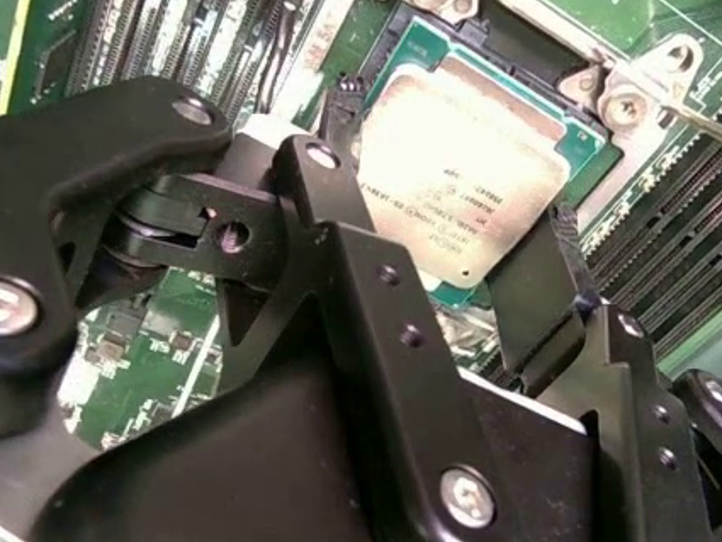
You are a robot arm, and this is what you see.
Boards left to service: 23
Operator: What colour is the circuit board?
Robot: Green
Operator: distance from camera to the cpu at [461, 167]? Use meters.
Robot: 0.146
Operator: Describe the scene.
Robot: A black robotic gripper reaches over a circuit board, with its fingers on either side of a square processor with a silvery metal top. Long dark slots run along both sides of the processor, and small electronic components are visible on the board at the lower left.
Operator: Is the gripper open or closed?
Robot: The gripper is open, with its fingers spread apart around the chip.
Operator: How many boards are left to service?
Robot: 23 boards
Operator: Say how far pixel [649, 437] is from the cpu at [461, 167]. Use meters.
Robot: 0.074
